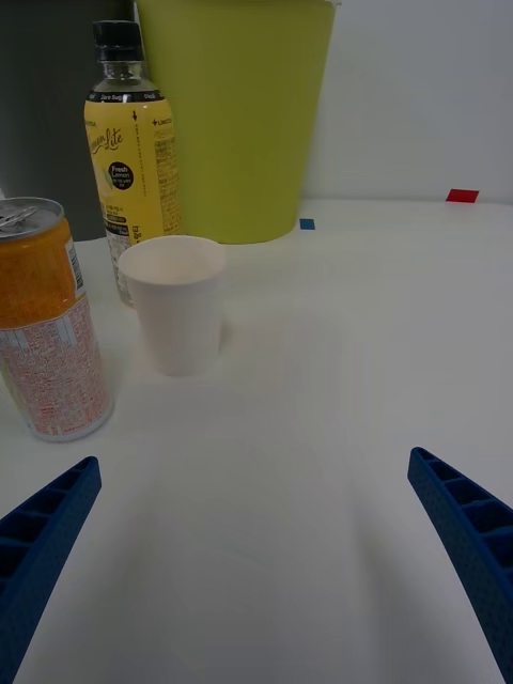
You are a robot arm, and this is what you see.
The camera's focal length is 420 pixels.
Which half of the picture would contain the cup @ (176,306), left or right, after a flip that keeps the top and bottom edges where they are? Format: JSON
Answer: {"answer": "right"}
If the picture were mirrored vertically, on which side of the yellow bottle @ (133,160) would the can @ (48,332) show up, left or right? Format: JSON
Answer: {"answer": "left"}
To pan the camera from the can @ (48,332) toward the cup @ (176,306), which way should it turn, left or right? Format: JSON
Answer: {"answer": "right"}
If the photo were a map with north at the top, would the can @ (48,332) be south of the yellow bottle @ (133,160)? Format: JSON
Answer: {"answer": "yes"}
